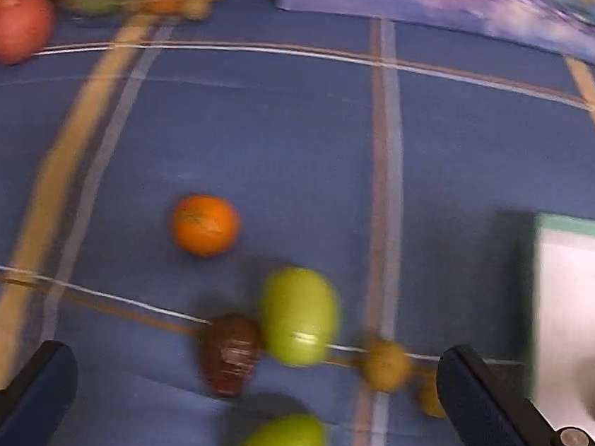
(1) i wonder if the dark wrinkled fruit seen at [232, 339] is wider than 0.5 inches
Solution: yep
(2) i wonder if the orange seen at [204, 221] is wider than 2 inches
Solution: nope
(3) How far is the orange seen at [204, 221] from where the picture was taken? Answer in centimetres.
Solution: 24.1 centimetres
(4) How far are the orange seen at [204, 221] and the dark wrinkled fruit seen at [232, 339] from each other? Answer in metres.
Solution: 0.069 metres
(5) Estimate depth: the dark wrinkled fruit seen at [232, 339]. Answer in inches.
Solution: 8.2 inches
